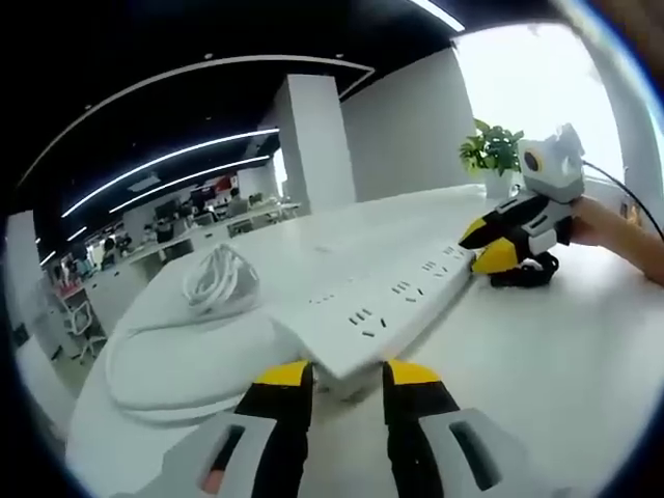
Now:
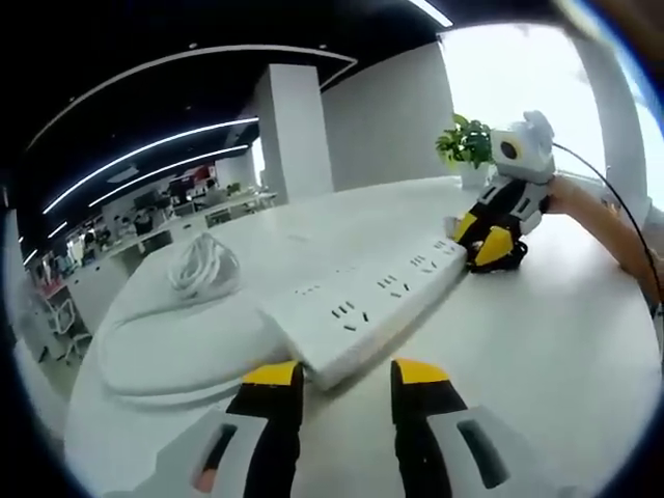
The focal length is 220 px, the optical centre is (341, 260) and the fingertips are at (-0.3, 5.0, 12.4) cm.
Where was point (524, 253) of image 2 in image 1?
[555, 268]
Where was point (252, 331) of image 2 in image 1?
[267, 343]
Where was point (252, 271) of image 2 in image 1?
[272, 285]
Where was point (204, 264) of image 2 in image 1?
[221, 277]
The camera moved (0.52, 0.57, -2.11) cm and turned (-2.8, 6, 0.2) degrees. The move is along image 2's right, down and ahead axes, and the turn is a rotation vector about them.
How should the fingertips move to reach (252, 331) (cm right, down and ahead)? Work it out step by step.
Same point in image 1: (267, 343)
Lens distortion: too large to triangulate
Depth ≈ 16.9 cm
Right of the camera ≈ -7.6 cm
Down from the camera ≈ 6.0 cm
From the fingertips = (right, down, depth) − fingertips = (-7.6, 6.0, 16.9) − (-0.3, 5.0, 12.4) = (-7.3, 1.0, 4.5) cm
Between the fingers? no
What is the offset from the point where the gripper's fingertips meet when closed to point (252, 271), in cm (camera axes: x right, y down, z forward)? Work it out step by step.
Same point in image 1: (272, 285)
Lens distortion: small
Corrected for the turn = (272, 285) rotated by (2.8, -6, -0.2) degrees = (246, 275)
Parallax in x = 246 − 252 = -6 px, too small to triangulate
Depth ≈ 29.2 cm
Right of the camera ≈ -12.6 cm
Down from the camera ≈ 1.6 cm
From the fingertips = (right, down, depth) − fingertips = (-12.6, 1.6, 29.2) − (-0.3, 5.0, 12.4) = (-12.3, -3.4, 16.8) cm
Between the fingers? no
